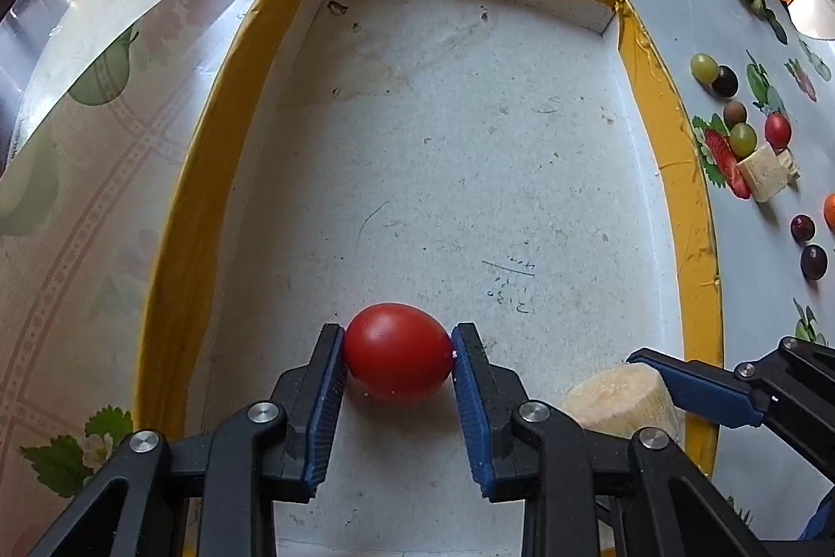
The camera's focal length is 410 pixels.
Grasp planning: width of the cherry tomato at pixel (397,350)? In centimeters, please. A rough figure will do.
That'd be about 3 centimeters.
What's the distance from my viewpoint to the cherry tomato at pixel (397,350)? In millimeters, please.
Close to 106 millimeters.
